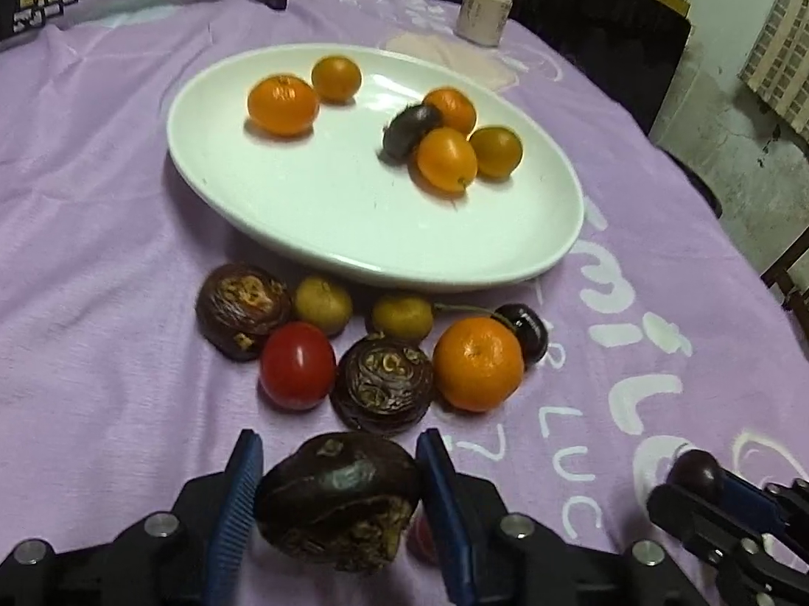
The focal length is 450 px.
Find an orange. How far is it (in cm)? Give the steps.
Position in the image: (478, 364)
Edge pixels: (472, 317), (484, 411)
Apparent size = √((484 − 472)² + (411 − 317)²) = 95 px
True size ≈ 3.8 cm
Distance from the camera = focal length × true size ÷ apparent size = 450 × 3.8 ÷ 95 = 18.0 cm
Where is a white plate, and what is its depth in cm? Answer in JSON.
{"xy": [319, 197], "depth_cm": 24.1}
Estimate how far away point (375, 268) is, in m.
0.176
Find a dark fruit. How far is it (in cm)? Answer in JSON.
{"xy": [339, 503], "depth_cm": 9.6}
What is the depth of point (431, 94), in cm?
27.7
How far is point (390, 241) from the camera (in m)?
0.229
